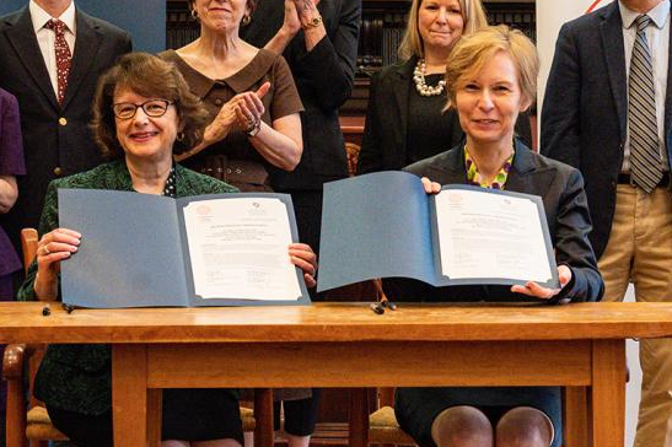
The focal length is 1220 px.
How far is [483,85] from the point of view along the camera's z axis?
2.58 m

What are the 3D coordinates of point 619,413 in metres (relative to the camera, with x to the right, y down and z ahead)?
(0.51, 0.34, 2.24)

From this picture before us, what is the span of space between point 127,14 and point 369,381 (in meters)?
2.42

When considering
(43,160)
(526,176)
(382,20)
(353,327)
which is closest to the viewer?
(353,327)

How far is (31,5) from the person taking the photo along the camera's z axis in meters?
3.53

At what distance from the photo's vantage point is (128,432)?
2.18 m

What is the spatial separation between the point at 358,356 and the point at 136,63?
2.81 ft

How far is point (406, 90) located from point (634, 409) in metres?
1.51

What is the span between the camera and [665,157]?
3406 mm

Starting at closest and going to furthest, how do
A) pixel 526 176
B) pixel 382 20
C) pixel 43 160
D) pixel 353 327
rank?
pixel 353 327 < pixel 526 176 < pixel 43 160 < pixel 382 20

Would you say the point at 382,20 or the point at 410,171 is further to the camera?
the point at 382,20

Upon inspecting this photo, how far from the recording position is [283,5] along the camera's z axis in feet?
11.7

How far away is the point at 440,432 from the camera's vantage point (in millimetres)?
2496

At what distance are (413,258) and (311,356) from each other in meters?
0.26

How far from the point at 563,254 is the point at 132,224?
0.88m

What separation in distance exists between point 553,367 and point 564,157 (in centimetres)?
135

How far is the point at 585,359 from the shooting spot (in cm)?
223

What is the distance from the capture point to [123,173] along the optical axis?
2595mm

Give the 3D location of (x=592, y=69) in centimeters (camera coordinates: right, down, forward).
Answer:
(73, -44, 349)

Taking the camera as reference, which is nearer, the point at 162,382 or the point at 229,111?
the point at 162,382

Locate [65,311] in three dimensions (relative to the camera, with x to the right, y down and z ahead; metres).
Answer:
(-0.49, 0.16, 2.20)

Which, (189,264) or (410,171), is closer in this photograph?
(189,264)

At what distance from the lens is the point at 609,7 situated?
3.52 meters
